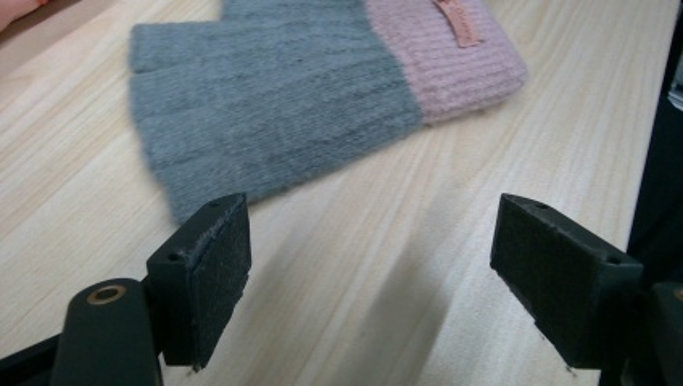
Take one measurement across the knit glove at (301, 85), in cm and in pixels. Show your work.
Actual span: about 16.2 cm
Edges: (139, 128), (503, 34)
Span in the image = sqrt((503 - 139)^2 + (128 - 34)^2) = 376 px
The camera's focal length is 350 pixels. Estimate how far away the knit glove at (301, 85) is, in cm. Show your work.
Distance from the camera = focal length * actual span / span in the image = 350 * 16.2 / 376 = 15.1 cm
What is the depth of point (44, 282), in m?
0.110
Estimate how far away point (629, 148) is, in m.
0.155
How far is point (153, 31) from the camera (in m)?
0.156
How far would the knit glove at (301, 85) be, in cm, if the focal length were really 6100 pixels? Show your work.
Distance from the camera = focal length * actual span / span in the image = 6100 * 16.2 / 376 = 262.8 cm
